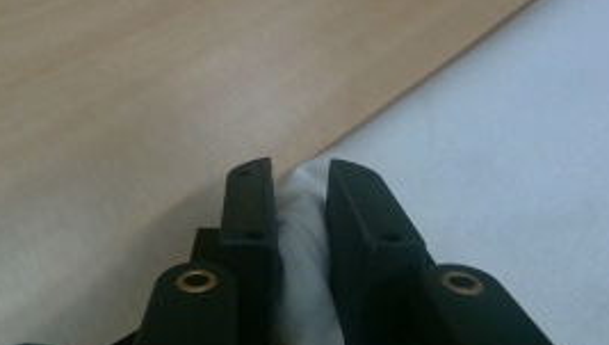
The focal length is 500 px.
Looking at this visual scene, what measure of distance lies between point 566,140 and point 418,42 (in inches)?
1.95

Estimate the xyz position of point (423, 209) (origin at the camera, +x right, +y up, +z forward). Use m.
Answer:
(0.024, -0.008, 0.106)

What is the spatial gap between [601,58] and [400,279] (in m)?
0.139

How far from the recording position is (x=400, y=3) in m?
0.162

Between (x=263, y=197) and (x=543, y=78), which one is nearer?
(x=263, y=197)

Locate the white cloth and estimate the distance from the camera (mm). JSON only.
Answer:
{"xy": [566, 115], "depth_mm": 150}

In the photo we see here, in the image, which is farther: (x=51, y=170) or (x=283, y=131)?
(x=283, y=131)

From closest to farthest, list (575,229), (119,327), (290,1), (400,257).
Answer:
(400,257)
(119,327)
(575,229)
(290,1)

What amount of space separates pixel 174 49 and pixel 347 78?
49 millimetres

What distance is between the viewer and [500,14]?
170 mm

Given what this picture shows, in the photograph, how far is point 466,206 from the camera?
0.113 m

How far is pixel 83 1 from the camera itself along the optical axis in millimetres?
132

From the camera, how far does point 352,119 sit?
5.19 inches

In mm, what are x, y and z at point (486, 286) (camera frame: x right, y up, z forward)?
(24, -15, 70)

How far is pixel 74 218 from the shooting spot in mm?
103

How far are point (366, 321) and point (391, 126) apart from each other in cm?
5.5

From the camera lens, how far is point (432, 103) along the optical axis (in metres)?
0.129

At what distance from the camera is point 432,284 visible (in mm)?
70
